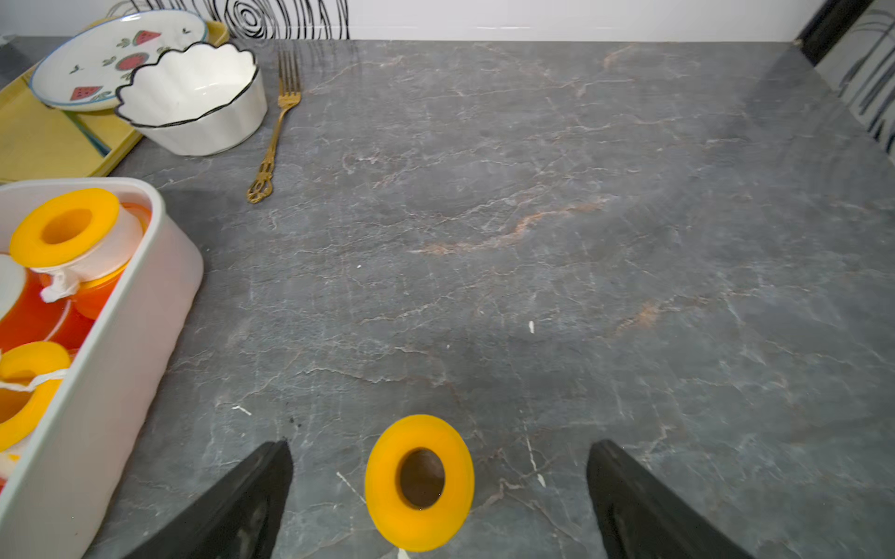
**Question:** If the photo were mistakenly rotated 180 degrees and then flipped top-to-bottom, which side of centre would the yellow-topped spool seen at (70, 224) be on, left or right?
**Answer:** right

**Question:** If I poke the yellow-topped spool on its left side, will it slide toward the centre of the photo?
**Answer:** yes

